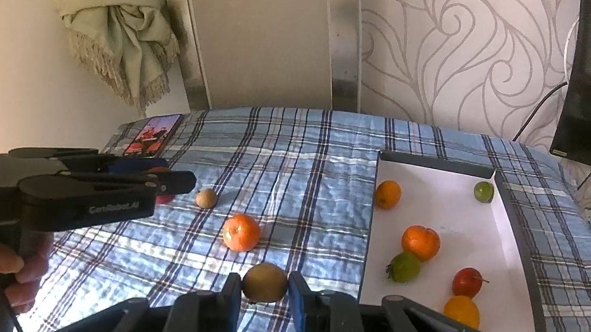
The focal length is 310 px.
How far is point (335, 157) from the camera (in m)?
0.45
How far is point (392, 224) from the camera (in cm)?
32.6
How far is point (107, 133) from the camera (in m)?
0.62
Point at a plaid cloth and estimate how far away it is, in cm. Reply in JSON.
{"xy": [300, 170], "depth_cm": 42.8}
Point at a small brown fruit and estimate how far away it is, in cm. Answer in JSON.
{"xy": [265, 281], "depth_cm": 13.2}
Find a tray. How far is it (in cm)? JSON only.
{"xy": [481, 236], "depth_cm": 29.2}
